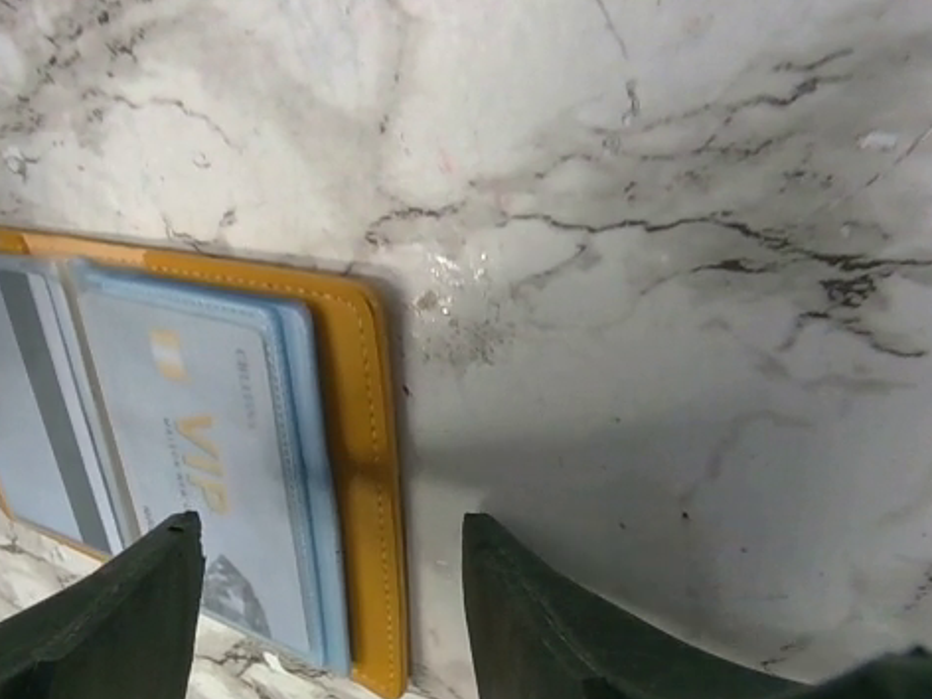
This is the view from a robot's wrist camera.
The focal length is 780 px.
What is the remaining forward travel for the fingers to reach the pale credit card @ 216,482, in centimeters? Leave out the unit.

2.4

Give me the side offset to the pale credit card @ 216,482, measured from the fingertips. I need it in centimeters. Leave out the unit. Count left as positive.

2.7

